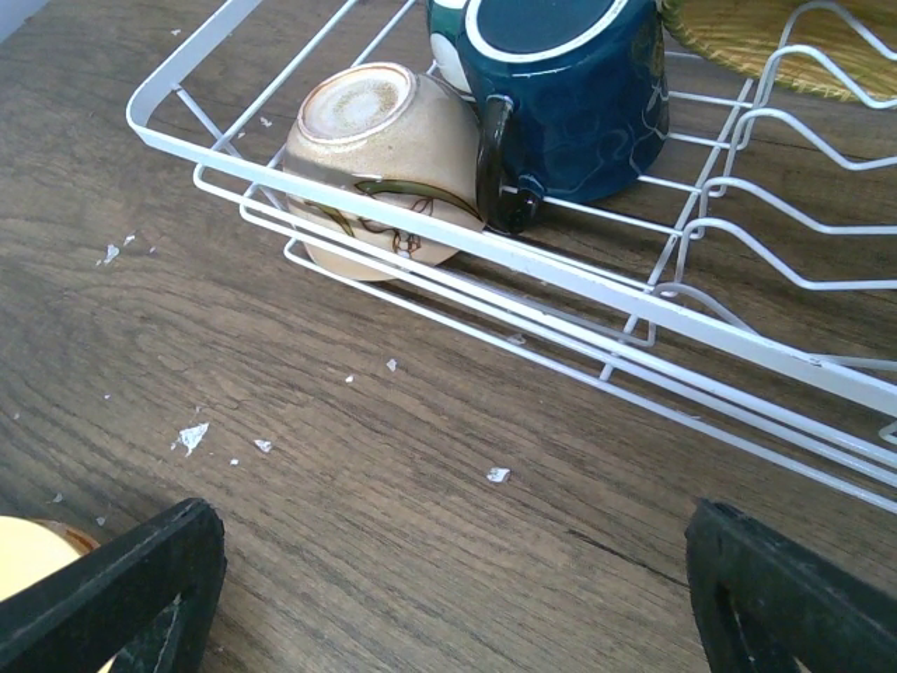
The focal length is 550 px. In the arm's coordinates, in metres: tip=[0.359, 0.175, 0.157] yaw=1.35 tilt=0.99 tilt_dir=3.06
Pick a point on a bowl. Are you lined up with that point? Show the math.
Bowl: pixel (372, 160)
Where the gripper would land, going straight down: (526, 603)
Offset right in the picture ≈ -0.050 m
Offset up in the picture ≈ 0.173 m
Picture right, in the arm's axes = (cos(yaw), sin(yaw)) = (cos(1.35), sin(1.35)) = (0.219, 0.976)
Picture up, in the arm's axes = (-sin(yaw), cos(yaw)) = (-0.976, 0.219)
Move = offset right × picture right + offset up × picture up = -0.050 × (0.219, 0.976) + 0.173 × (-0.976, 0.219) = (-0.180, -0.011) m
New position = tip + move = (0.359, 0.175) + (-0.180, -0.011) = (0.179, 0.164) m
Distance to move = √((-0.180)² + (-0.011)²) = 0.180 m
Lined up (within 0.02 m)? 0.180 ≥ 0.02, so no
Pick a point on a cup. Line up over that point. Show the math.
Cup: pixel (561, 91)
Where the gripper would land, going straight down: (526, 603)
Offset right in the picture ≈ 0.034 m
Offset up in the picture ≈ 0.181 m
Picture right, in the arm's axes = (cos(yaw), sin(yaw)) = (cos(1.35), sin(1.35)) = (0.219, 0.976)
Picture up, in the arm's axes = (-sin(yaw), cos(yaw)) = (-0.976, 0.219)
Move = offset right × picture right + offset up × picture up = 0.034 × (0.219, 0.976) + 0.181 × (-0.976, 0.219) = (-0.169, 0.073) m
New position = tip + move = (0.359, 0.175) + (-0.169, 0.073) = (0.190, 0.248) m
Distance to move = √((-0.169)² + 0.073²) = 0.184 m
Lined up before moving (within 0.02 m)? 0.184 ≥ 0.02, so no
